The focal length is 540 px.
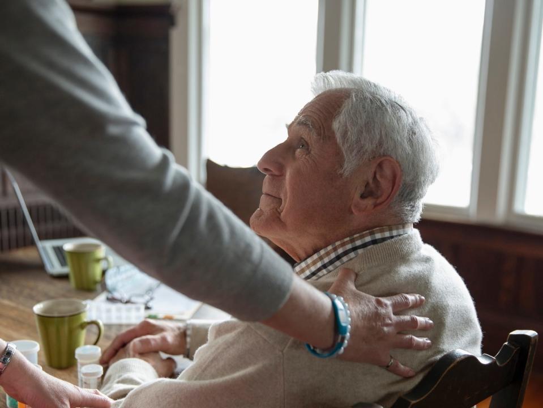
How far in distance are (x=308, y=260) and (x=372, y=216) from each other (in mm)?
154

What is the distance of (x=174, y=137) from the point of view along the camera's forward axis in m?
4.00

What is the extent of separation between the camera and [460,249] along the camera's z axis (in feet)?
10.0

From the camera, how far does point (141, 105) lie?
407 centimetres

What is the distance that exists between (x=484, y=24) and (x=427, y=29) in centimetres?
37

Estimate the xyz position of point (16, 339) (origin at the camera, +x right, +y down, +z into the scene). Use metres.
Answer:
(-0.63, 0.33, 1.33)

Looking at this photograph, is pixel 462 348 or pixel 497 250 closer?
pixel 462 348

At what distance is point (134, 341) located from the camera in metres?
1.29

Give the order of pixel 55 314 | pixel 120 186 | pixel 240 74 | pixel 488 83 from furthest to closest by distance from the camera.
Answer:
pixel 240 74
pixel 488 83
pixel 55 314
pixel 120 186

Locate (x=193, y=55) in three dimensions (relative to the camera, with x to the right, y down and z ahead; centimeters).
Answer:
(-55, -105, 384)

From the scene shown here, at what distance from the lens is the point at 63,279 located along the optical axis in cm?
184

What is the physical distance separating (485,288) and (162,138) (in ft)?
8.10

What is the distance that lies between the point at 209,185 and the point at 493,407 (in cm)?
159

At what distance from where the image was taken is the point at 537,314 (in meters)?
2.85

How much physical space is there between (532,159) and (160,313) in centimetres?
225

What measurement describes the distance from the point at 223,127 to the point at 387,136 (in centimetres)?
301

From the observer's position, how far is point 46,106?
549mm

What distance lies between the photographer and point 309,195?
1099mm

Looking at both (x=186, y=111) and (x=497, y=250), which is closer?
(x=497, y=250)

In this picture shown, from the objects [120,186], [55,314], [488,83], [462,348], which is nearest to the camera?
[120,186]

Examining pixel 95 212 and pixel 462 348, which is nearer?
pixel 95 212

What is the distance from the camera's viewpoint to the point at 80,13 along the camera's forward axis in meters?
3.68

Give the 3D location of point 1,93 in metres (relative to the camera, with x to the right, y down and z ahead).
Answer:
(-0.27, -0.11, 0.54)
